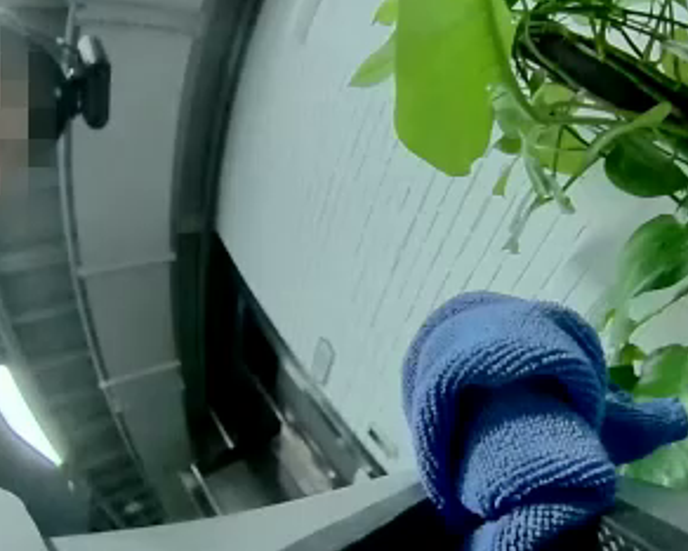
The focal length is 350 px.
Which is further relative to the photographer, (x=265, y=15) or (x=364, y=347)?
(x=265, y=15)

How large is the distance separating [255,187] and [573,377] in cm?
218.4

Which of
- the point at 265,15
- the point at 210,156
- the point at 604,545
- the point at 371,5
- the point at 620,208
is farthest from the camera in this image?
the point at 210,156

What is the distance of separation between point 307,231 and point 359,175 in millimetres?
453

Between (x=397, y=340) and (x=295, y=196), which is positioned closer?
(x=397, y=340)

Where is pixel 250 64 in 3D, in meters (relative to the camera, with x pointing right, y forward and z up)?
(-0.609, 2.055, 1.189)

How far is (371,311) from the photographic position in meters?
1.432

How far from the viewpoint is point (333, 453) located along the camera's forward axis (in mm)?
2455

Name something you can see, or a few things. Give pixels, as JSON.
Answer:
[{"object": "stems", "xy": [656, 95]}, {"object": "cloth", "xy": [507, 443]}]

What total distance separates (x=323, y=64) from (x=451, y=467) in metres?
1.677

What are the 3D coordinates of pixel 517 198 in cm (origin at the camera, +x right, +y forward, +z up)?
(43.7, 84.8, 20.9)

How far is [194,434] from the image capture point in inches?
153.04

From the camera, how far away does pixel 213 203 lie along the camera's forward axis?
2.736 metres

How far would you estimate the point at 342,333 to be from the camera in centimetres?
162.8

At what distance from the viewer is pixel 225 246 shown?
2.671 meters

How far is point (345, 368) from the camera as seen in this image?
1.675 metres

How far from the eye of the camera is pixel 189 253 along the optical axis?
2.869 meters

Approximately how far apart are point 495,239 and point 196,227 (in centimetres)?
239.6
